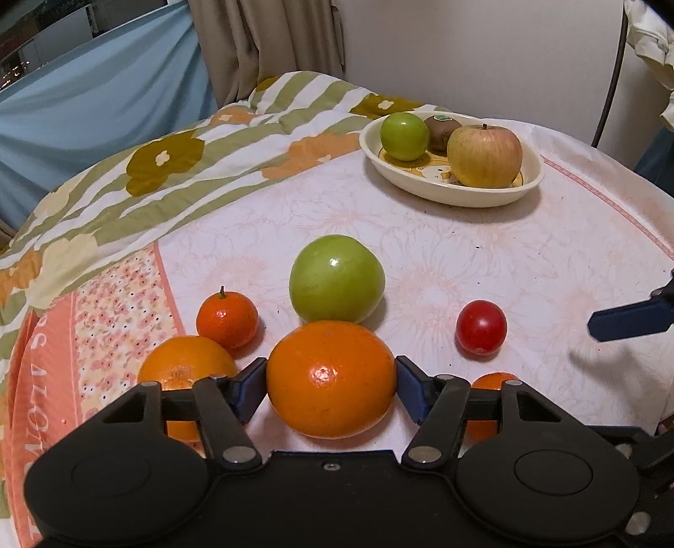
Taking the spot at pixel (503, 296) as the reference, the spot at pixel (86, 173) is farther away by 558 mm.
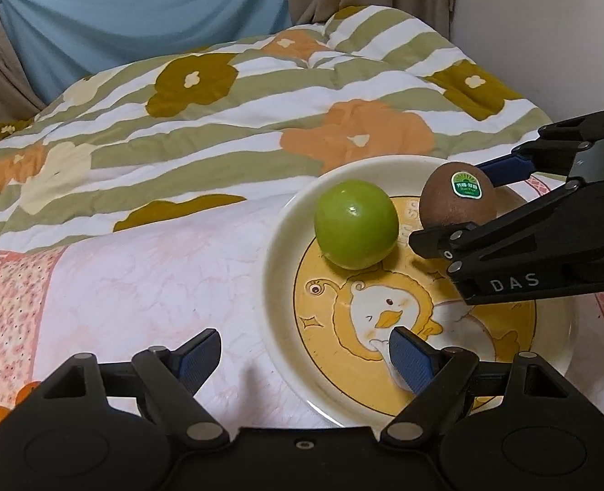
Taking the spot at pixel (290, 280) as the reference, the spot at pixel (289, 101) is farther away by 447 mm.
